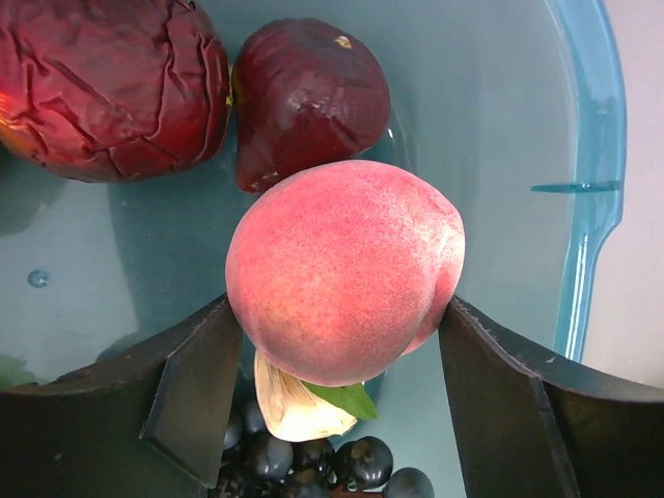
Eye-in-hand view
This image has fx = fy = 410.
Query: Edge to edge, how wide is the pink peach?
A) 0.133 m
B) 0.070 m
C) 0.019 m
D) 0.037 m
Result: B
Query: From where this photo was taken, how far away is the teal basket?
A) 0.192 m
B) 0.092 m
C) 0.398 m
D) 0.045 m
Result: A
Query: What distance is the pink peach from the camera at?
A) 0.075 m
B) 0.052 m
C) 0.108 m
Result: C
